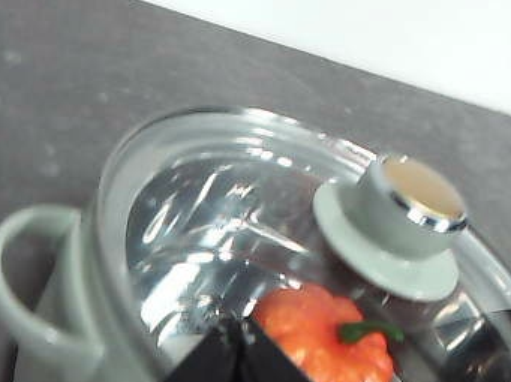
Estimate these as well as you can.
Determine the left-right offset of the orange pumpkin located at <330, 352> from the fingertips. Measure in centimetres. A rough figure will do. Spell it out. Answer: Four centimetres right
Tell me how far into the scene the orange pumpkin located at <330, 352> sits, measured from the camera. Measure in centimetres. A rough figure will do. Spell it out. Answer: Thirty-two centimetres
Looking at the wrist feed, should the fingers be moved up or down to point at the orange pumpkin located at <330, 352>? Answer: Down
